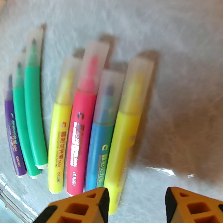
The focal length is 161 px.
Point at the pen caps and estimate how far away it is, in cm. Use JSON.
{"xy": [94, 58], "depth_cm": 10.6}
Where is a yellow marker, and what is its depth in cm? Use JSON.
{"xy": [59, 135], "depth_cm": 11.6}
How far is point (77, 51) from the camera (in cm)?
11.2
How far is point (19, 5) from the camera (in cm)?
12.0
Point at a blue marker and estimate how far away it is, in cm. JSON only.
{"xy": [98, 151], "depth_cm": 10.8}
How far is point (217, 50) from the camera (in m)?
0.091
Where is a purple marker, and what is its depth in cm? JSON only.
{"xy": [12, 127], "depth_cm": 13.5}
